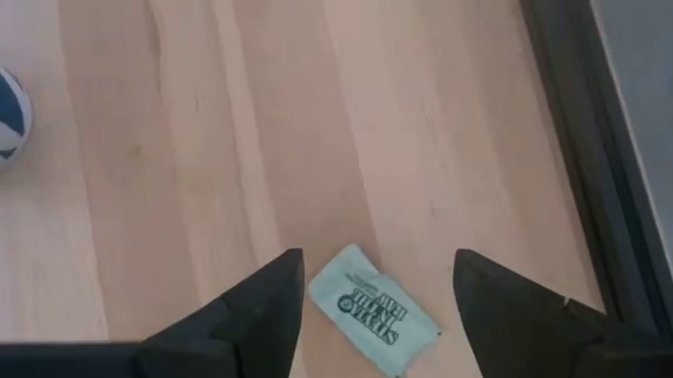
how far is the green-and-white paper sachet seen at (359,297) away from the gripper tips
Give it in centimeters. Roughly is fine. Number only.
8
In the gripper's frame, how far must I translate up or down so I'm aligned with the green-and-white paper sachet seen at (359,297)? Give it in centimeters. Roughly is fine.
5 down
